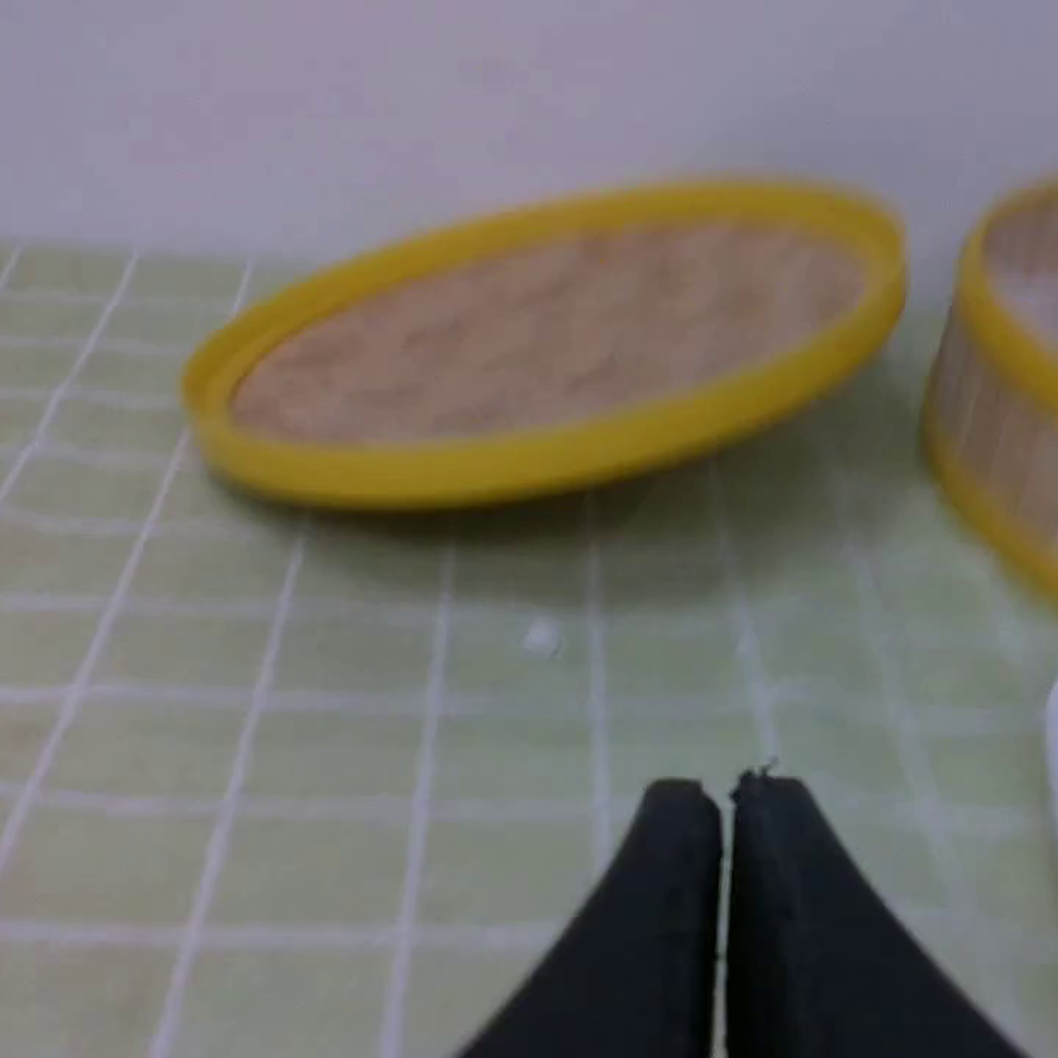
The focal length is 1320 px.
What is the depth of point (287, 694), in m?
0.36
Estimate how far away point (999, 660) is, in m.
0.42
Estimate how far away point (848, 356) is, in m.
0.40
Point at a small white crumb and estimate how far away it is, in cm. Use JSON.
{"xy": [547, 637], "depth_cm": 39.4}
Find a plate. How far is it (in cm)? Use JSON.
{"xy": [481, 468], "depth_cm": 35.7}
